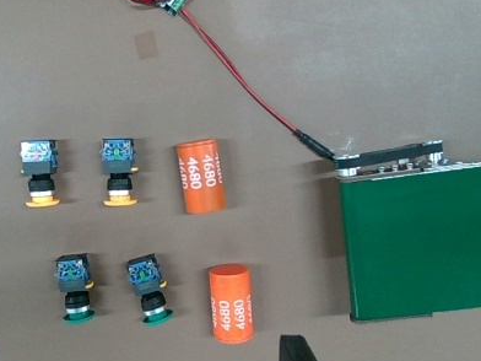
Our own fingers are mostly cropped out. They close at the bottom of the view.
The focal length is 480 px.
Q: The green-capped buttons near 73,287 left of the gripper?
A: Yes
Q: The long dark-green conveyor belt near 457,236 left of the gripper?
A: No
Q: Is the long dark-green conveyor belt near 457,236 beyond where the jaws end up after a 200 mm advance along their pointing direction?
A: Yes
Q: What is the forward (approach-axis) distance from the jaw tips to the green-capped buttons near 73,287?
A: The green-capped buttons near 73,287: 39 cm.
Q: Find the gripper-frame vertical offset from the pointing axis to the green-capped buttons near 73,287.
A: Go 11 cm down.
